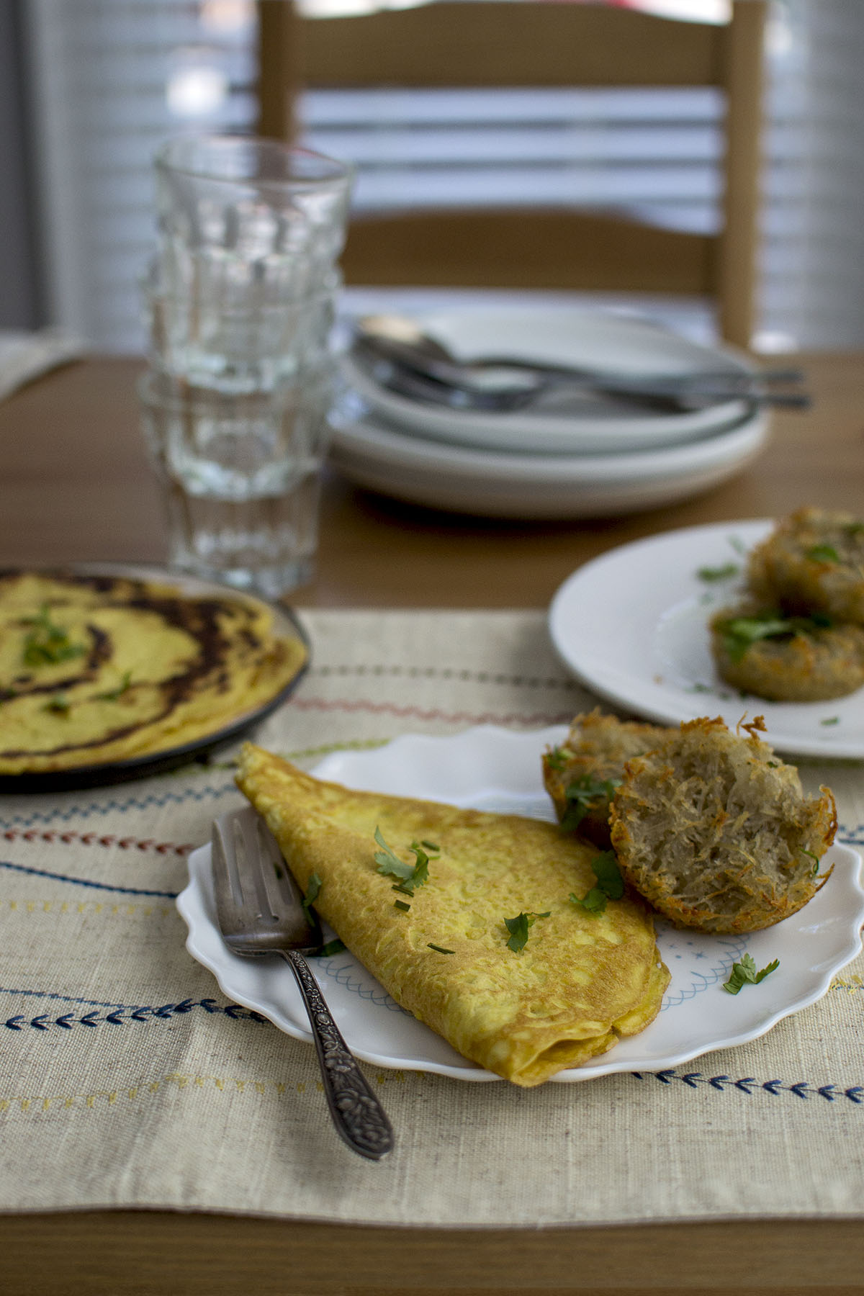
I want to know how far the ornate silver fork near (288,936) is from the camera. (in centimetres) 53.4 cm or so.
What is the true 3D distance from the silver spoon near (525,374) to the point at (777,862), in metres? approx 0.419 m
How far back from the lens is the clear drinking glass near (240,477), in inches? Estimated at 30.8 in.
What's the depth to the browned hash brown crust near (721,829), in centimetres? Maybe 53.0 cm.
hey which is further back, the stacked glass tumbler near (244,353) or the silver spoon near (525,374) The farther one is the silver spoon.
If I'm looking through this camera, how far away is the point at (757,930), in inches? Estimated at 21.2 in.
